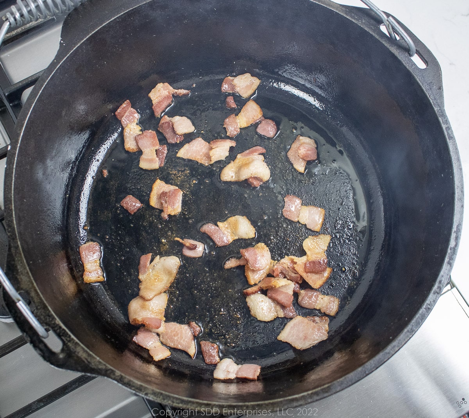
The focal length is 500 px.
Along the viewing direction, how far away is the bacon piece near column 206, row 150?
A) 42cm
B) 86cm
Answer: A
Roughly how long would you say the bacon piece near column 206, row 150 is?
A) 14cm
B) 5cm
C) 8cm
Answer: B
